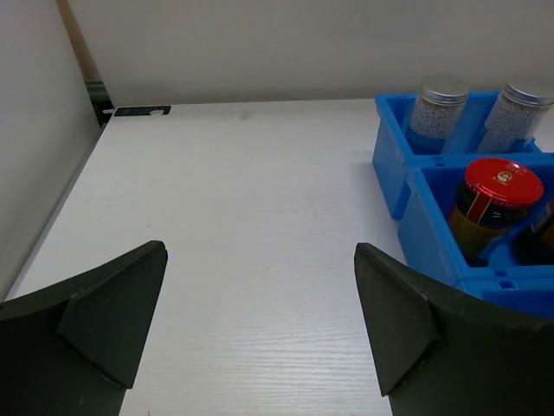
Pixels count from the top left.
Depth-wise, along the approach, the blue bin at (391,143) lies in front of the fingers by 27.5 centimetres.
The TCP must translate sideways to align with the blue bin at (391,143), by 16.5 centimetres right.
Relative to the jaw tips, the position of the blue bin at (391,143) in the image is higher.
